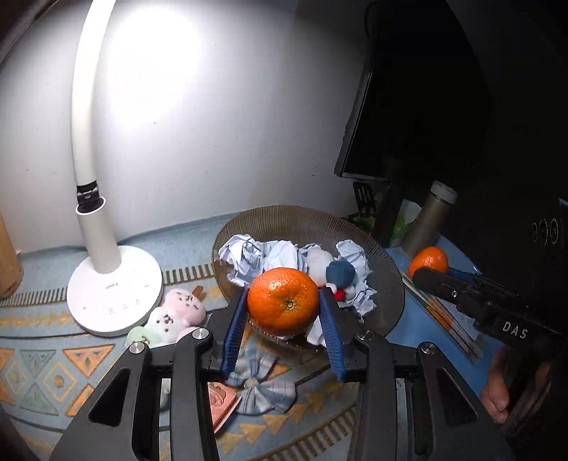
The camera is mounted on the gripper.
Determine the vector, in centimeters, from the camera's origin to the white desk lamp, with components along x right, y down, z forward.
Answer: -22.3, 6.9, 22.5
